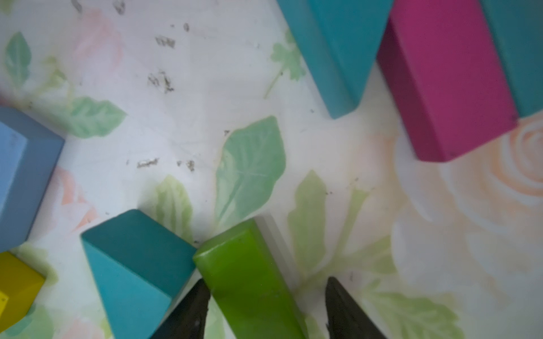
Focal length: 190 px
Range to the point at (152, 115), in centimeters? 9.2 cm
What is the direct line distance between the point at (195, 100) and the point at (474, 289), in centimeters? 16.1 cm
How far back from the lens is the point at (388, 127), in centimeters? 8.7 cm
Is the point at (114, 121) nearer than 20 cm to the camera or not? yes
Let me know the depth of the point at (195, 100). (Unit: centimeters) 9.0 cm
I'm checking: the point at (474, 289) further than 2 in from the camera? yes
